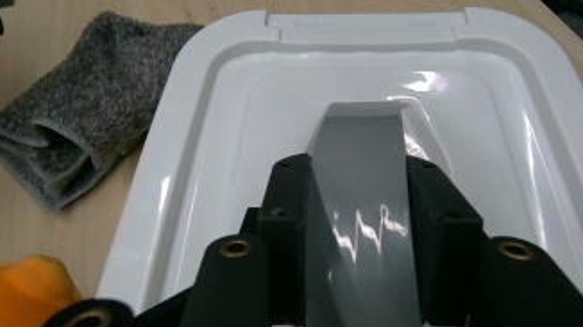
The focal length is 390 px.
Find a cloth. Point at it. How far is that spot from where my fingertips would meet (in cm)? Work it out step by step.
Where the fingertips would meet: at (345, 180), depth ≈ 11.2 cm
Cloth: at (59, 150), depth ≈ 28.9 cm
Ahead = object depth - fingertip depth = 28.9 - 11.2 = 17.7 cm
Right of the fingertips ≈ -20.0 cm
Down from the fingertips ≈ -1.1 cm
Straight-line distance = √(ahead² + right² + down²) = √(17.7² + (-20.0)² + (-1.1)²) = 26.7 cm
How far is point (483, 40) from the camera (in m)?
0.168
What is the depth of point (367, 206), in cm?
8.4
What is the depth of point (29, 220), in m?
0.272
